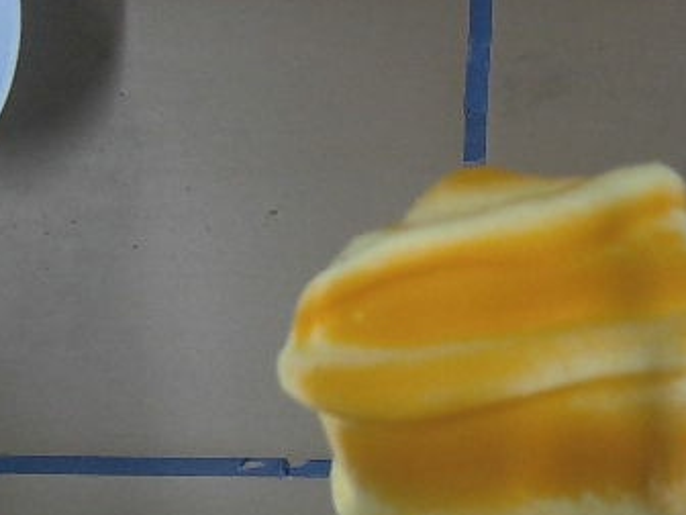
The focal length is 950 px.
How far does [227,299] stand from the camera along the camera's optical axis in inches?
18.22

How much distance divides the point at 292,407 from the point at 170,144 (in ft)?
0.458

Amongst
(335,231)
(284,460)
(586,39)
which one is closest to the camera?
(586,39)

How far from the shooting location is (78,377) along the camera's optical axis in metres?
0.480

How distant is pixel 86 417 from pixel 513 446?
392 millimetres

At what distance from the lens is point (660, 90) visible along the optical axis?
42.0 cm

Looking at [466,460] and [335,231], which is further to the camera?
[335,231]

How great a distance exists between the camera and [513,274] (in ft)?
0.427

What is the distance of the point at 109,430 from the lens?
0.485m

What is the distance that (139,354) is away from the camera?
474 mm

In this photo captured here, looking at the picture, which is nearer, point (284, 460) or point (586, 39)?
point (586, 39)

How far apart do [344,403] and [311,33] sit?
0.324 m

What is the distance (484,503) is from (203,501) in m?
0.385

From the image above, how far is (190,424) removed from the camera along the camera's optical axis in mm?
480

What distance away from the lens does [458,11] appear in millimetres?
421

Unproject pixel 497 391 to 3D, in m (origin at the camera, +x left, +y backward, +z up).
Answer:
(-0.020, -0.125, -0.018)

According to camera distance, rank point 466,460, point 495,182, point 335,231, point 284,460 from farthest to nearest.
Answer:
point 284,460, point 335,231, point 495,182, point 466,460

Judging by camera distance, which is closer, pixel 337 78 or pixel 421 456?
pixel 421 456

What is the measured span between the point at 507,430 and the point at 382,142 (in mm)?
321

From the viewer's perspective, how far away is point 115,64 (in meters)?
0.442

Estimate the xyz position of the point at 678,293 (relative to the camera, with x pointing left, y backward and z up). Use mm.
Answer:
(-47, -130, -5)

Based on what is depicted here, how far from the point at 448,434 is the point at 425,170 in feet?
1.050

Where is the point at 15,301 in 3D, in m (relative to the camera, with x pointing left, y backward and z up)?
(0.156, -0.474, -0.021)
